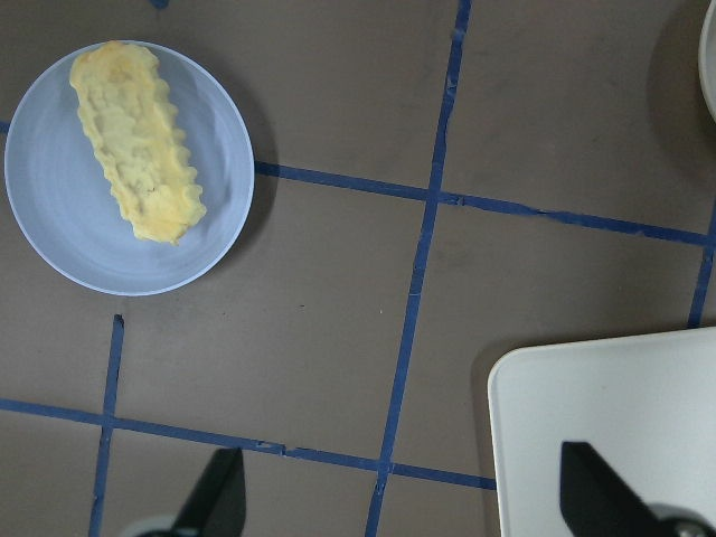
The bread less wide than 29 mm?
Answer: no
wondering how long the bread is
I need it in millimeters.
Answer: 155
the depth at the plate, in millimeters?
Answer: 434
